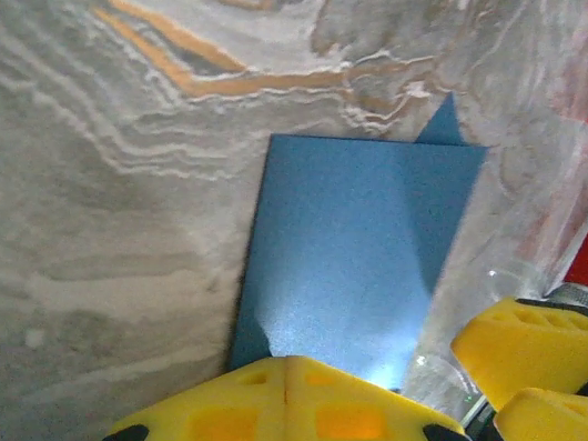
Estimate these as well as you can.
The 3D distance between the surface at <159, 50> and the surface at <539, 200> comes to 23.9 cm.
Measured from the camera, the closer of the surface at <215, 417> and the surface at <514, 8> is the surface at <215, 417>.
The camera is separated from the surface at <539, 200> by 23.7 cm.
